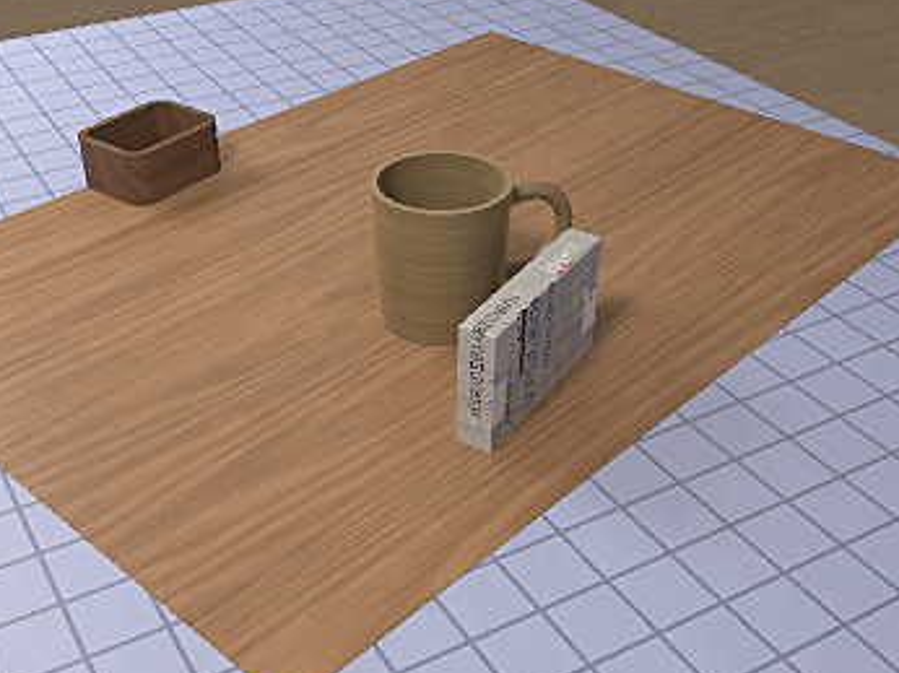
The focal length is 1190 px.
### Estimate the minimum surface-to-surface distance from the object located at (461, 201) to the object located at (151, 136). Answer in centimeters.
19.1

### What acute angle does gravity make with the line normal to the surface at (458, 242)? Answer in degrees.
88

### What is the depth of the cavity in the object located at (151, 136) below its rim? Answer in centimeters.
3.0

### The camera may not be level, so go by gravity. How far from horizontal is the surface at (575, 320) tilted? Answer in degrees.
90

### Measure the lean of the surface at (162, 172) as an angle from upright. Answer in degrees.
0

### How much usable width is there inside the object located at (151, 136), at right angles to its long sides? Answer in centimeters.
5.1

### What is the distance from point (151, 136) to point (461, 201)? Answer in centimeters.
27.7

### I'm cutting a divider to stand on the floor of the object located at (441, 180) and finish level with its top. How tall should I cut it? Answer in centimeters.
7.2

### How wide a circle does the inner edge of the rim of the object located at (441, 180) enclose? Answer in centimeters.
6.7

